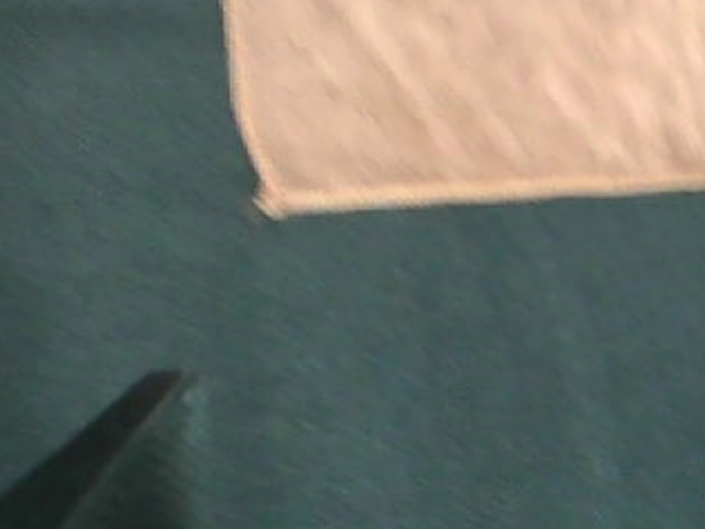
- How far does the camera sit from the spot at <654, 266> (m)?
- 0.422 meters
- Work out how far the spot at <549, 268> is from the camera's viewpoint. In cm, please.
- 39.9 centimeters
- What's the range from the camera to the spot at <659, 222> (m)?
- 0.430 meters
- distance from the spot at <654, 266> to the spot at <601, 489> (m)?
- 0.091 meters
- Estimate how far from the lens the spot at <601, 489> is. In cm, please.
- 38.5 centimeters
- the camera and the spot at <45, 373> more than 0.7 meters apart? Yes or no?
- No
